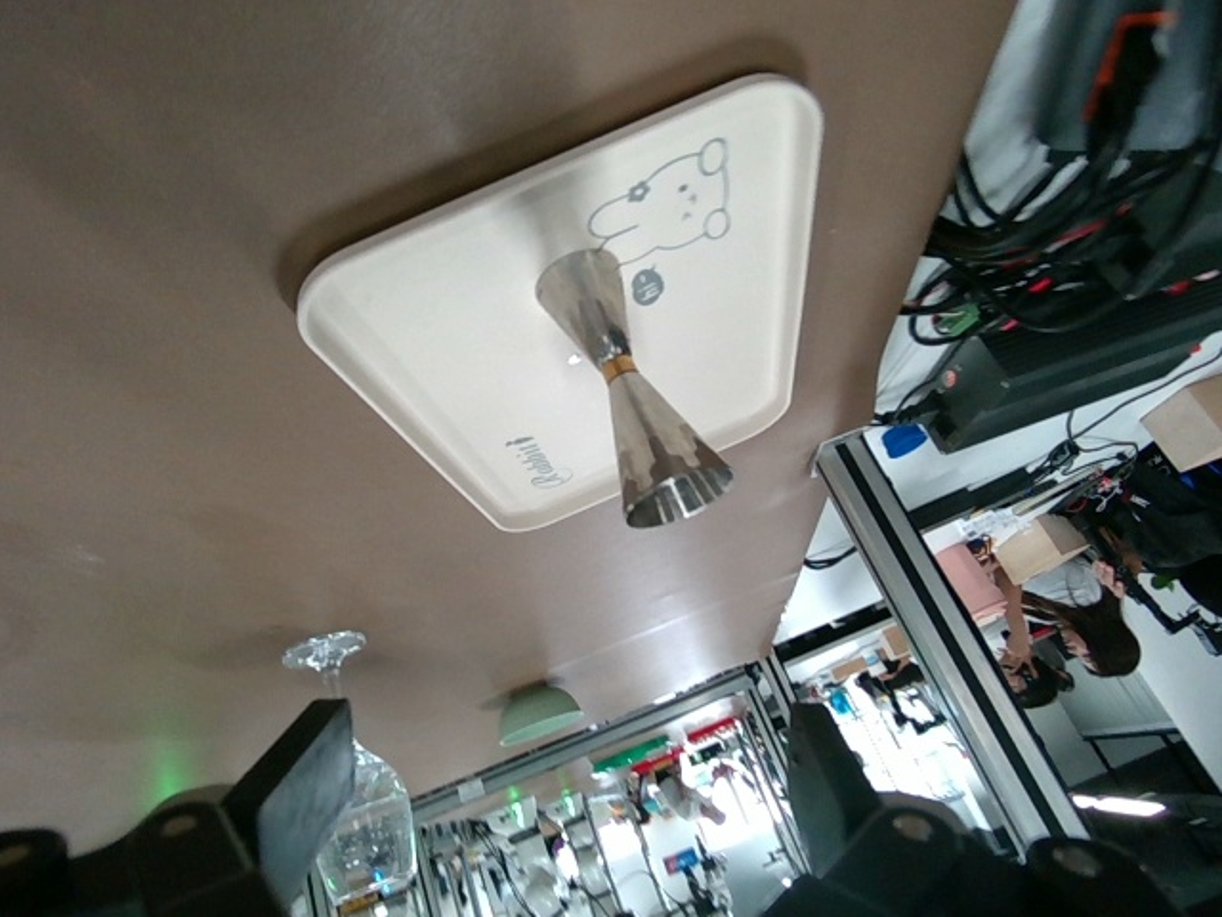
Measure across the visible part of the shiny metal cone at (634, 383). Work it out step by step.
Actual size ~ 12.3 cm
Edge pixels: (582, 251), (687, 516)
Size in pixels = sqrt((687 - 582)**2 + (516 - 251)**2) = 285 px
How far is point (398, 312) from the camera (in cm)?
30.7
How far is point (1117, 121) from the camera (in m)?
0.326
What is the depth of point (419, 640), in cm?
71.5
